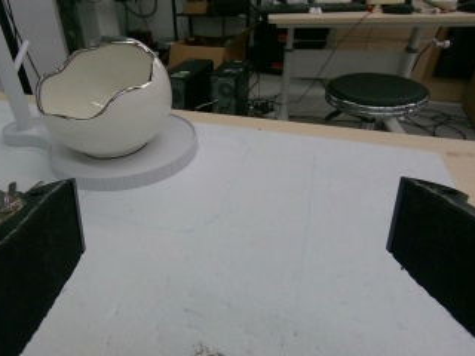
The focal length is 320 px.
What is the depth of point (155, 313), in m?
0.200
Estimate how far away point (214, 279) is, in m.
0.220
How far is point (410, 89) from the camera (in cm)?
104.2
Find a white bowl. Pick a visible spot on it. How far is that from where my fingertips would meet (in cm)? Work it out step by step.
Where the fingertips would meet: at (225, 196), depth ≈ 11.2 cm
White bowl: at (122, 79), depth ≈ 36.6 cm
Ahead = object depth − fingertip depth = 36.6 − 11.2 = 25.4 cm
Right of the fingertips ≈ -9.7 cm
Down from the fingertips ≈ -11.8 cm
Distance = √(ahead² + right² + down²) = √(25.4² + (-9.7)² + (-11.8)²) = 29.6 cm
